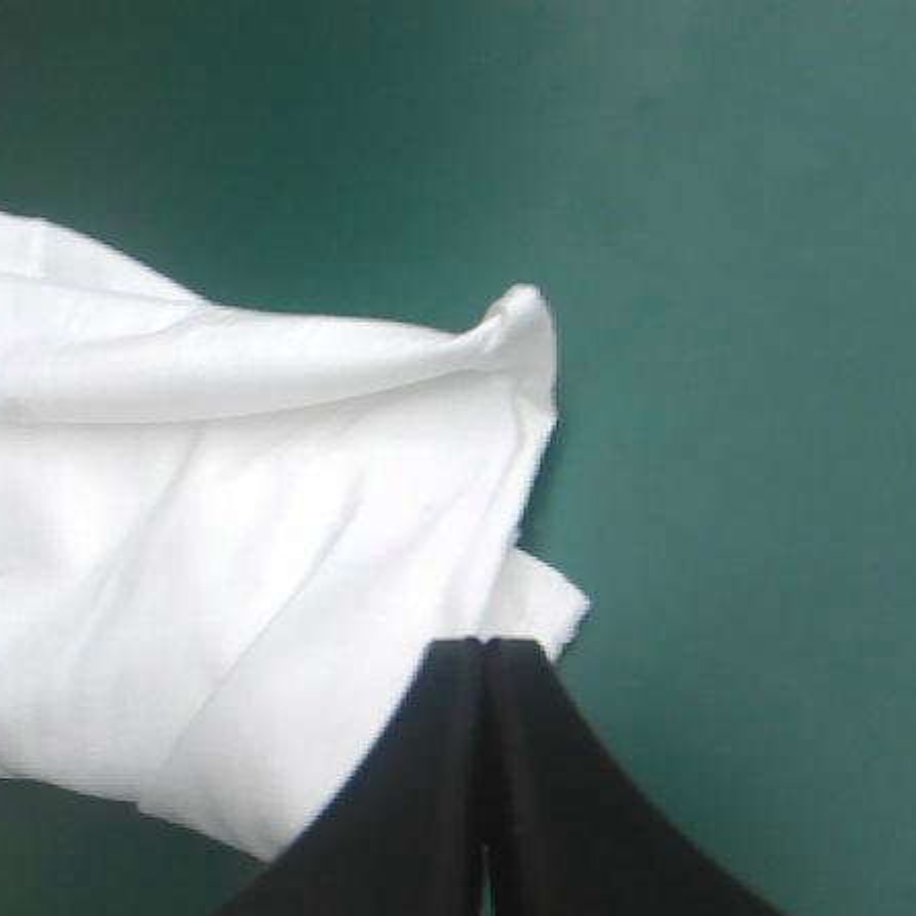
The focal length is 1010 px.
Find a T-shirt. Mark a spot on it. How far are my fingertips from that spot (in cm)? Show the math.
Where the fingertips would meet: at (476, 712), depth ≈ 12.2 cm
T-shirt: at (150, 535), depth ≈ 31.9 cm
Forward = object depth - fingertip depth = 31.9 - 12.2 = 19.7 cm
Right of the fingertips ≈ -10.0 cm
Down from the fingertips ≈ -0.4 cm
Total distance = sqrt(forward^2 + right^2 + down^2) = sqrt(19.7^2 + (-10.0)^2 + (-0.4)^2) = 22.1 cm
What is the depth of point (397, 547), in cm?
30.6
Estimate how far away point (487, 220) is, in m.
0.341
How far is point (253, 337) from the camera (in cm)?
33.7
